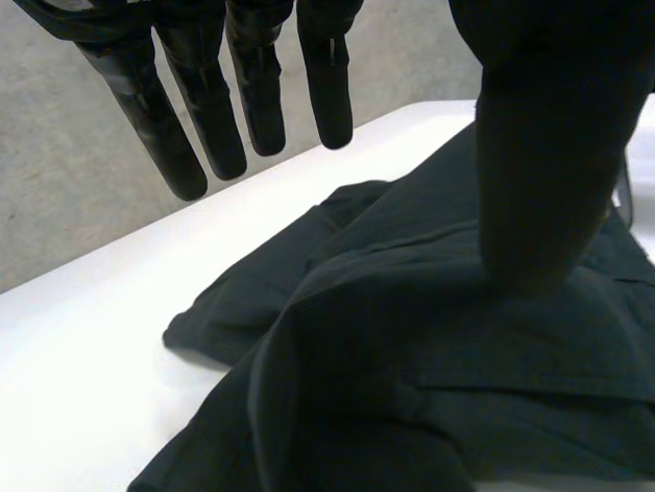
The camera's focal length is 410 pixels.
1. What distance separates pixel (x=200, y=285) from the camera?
19.2in
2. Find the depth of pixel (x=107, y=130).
26.1in
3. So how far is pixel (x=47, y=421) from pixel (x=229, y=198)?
17.7in
